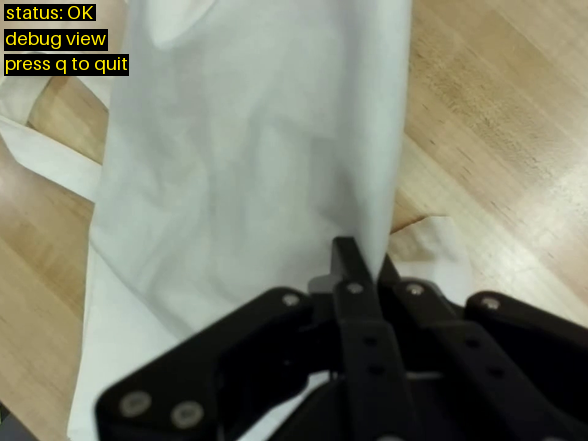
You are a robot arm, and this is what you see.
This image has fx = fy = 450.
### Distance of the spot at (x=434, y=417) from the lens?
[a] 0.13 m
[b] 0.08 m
[b] 0.08 m

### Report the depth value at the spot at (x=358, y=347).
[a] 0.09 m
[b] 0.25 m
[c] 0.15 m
[a] 0.09 m

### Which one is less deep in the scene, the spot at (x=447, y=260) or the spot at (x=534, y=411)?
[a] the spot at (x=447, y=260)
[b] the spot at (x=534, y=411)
[b] the spot at (x=534, y=411)

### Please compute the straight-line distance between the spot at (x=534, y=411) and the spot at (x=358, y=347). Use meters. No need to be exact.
0.03 m.

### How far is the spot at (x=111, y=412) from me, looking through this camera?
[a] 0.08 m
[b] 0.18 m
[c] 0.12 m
[a] 0.08 m

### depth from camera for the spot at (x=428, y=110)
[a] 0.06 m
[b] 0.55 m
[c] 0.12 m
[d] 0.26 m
[d] 0.26 m

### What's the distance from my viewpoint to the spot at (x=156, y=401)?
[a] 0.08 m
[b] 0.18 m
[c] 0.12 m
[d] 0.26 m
[a] 0.08 m

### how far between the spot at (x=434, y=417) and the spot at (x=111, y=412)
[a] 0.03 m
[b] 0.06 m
[b] 0.06 m

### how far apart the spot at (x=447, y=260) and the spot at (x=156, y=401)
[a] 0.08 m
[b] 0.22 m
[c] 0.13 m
[b] 0.22 m

